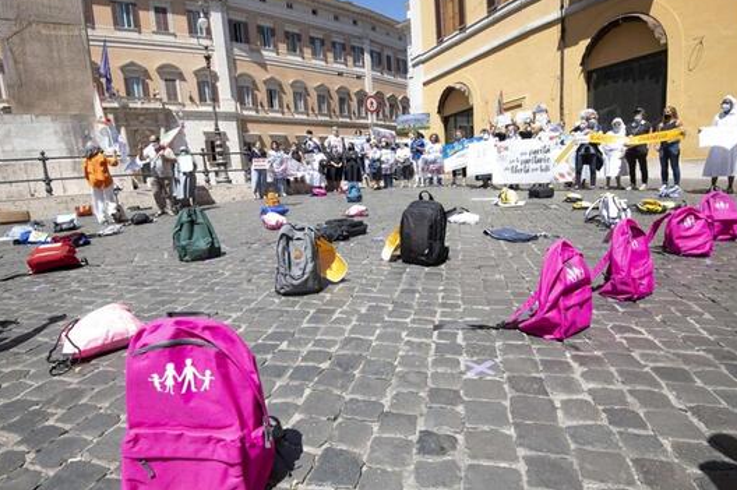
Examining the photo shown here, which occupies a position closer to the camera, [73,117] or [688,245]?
[688,245]

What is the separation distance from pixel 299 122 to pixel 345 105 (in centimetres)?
779

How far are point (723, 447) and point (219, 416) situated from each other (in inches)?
91.1

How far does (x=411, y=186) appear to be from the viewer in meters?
18.9

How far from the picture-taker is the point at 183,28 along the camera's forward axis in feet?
135

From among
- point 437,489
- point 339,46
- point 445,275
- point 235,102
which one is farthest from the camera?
point 339,46

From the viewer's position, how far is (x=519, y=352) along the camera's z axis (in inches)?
131

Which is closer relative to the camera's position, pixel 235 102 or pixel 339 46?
pixel 235 102

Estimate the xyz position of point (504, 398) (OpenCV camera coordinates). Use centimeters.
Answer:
(80, 90, 273)

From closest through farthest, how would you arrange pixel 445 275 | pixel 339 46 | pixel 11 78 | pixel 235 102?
pixel 445 275, pixel 11 78, pixel 235 102, pixel 339 46

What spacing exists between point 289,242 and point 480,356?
8.29 ft

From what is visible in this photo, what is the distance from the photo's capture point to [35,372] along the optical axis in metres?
3.37

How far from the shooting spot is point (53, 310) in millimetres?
4824

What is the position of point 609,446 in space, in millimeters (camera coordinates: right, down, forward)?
(1164, 972, 2251)

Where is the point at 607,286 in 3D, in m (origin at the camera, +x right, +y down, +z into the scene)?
(2.23, 0.39, 4.37)

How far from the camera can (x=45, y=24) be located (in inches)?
533

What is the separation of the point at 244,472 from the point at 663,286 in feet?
14.4

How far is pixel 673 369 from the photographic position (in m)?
2.98

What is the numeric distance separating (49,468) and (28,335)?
7.72 ft

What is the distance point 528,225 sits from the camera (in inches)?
331

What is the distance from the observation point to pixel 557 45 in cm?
1685

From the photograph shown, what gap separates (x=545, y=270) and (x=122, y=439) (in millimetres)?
3017

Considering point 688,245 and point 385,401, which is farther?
point 688,245
